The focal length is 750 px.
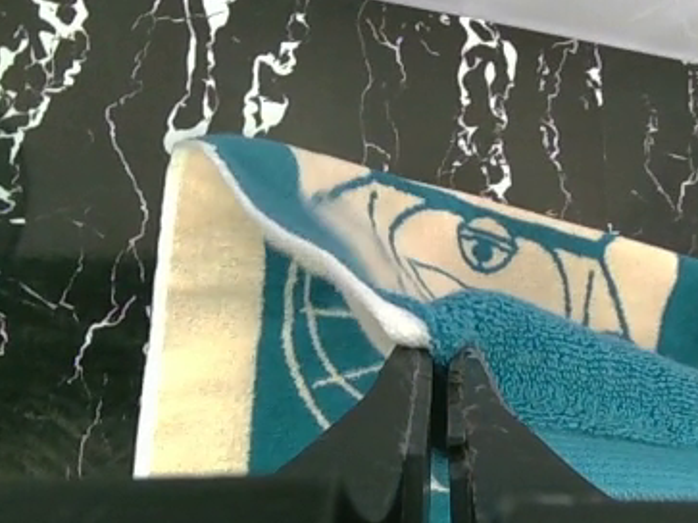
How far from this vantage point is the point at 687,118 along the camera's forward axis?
49.6 centimetres

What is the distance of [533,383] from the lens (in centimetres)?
15.8

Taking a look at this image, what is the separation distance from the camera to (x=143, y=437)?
36.6cm

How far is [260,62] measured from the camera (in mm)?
418

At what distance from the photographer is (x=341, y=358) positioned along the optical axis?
0.397 m

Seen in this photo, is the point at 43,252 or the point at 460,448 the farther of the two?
the point at 43,252

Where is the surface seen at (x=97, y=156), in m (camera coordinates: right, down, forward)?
(-0.122, -0.051, 0.386)

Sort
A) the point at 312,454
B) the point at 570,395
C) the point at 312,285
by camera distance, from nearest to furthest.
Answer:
the point at 312,454
the point at 570,395
the point at 312,285

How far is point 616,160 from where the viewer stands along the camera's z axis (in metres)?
0.473

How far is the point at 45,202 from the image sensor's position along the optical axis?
376 mm

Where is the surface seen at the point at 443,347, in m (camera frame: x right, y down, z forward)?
(0.017, 0.016, 0.135)

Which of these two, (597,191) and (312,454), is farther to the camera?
(597,191)

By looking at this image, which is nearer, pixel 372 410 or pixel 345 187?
pixel 372 410

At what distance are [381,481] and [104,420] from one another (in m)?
0.315

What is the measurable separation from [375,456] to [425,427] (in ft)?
0.046

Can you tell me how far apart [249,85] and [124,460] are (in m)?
0.200

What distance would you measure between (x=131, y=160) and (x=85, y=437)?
0.135 meters

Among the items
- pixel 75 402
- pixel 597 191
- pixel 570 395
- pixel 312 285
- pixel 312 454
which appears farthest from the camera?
pixel 597 191

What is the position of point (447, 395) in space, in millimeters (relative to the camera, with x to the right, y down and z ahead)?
(15, 21, 115)

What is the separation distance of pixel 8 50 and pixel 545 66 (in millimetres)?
301

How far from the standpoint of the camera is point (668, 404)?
0.565ft

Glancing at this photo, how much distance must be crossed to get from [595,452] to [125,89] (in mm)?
317

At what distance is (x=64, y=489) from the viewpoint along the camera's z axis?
36 mm
